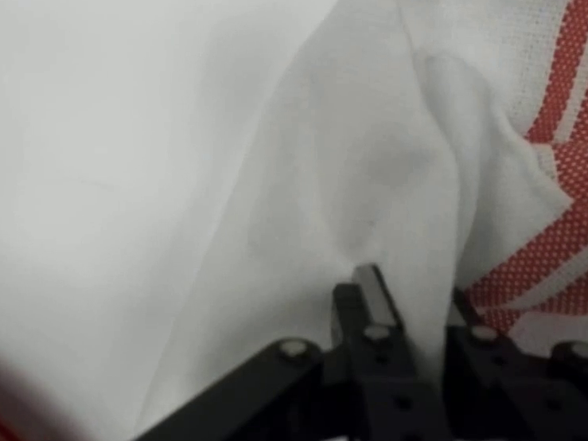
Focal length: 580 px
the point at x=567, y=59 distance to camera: 0.165 m
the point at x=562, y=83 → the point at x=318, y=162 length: 0.072 m
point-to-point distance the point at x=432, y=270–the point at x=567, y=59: 0.072 m
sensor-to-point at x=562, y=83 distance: 0.166 m
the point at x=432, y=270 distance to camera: 0.148 m
